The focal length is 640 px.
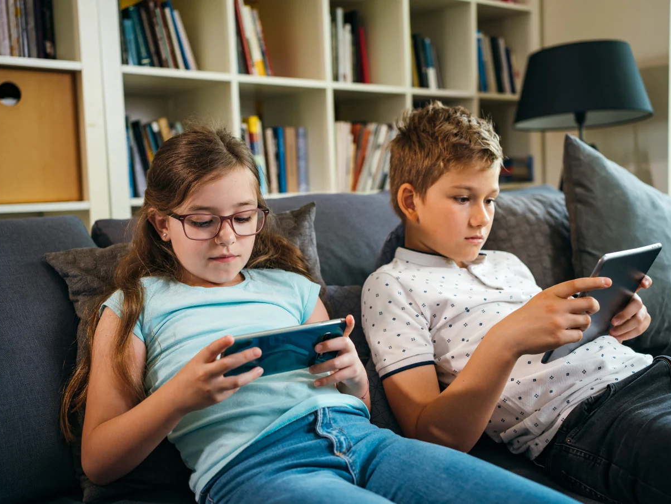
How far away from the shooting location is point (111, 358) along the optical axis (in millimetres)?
968

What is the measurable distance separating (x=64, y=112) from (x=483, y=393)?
5.14 feet

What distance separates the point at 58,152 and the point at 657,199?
1.70 meters

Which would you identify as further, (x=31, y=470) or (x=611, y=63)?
(x=611, y=63)

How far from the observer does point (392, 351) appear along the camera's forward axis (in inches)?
43.7

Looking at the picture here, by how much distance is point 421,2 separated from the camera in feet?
9.29

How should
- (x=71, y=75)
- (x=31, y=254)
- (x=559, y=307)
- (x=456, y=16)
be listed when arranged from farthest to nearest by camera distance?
(x=456, y=16) > (x=71, y=75) > (x=31, y=254) > (x=559, y=307)

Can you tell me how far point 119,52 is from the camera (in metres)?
2.01

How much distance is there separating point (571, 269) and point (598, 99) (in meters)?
1.04

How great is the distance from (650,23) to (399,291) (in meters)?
2.26

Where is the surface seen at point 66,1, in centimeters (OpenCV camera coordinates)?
(-81, -76, 194)

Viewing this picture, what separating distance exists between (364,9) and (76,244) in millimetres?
1957

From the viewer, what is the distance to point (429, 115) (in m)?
1.33

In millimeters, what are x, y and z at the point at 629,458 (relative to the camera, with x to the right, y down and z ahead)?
(445, 313, 963)

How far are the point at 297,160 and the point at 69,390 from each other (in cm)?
162

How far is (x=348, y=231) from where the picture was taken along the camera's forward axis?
1.55 metres

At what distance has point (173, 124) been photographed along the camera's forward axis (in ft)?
7.69

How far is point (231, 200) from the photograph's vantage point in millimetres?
1057

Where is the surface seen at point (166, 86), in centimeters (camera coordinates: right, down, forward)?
(-61, -59, 231)

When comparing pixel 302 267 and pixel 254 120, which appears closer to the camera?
pixel 302 267

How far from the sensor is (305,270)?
1260 millimetres

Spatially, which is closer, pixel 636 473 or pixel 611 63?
pixel 636 473

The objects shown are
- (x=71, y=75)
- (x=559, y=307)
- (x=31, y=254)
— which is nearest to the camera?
(x=559, y=307)
